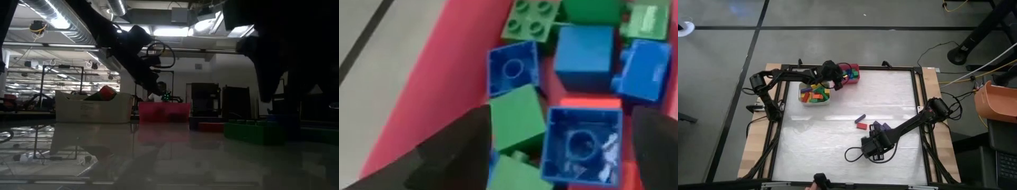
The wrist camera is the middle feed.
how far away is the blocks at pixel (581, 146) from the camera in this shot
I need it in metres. 0.168 metres
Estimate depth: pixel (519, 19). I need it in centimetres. 23.5 centimetres
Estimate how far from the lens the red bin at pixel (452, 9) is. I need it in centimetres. 20.1 centimetres
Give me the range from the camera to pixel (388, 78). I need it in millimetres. 1465 millimetres
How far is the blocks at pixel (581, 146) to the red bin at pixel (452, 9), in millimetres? 102 millimetres
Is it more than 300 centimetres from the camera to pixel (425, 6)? no
